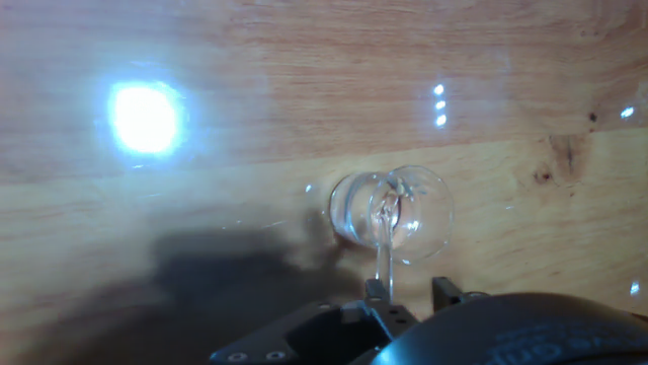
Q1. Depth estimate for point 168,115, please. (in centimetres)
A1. 35.5 centimetres

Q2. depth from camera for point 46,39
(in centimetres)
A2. 32.5 centimetres

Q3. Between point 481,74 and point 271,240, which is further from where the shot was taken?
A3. point 481,74

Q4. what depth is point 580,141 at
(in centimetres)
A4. 49.4 centimetres

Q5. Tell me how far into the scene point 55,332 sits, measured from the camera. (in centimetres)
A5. 33.5 centimetres

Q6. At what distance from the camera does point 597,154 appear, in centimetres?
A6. 50.2 centimetres

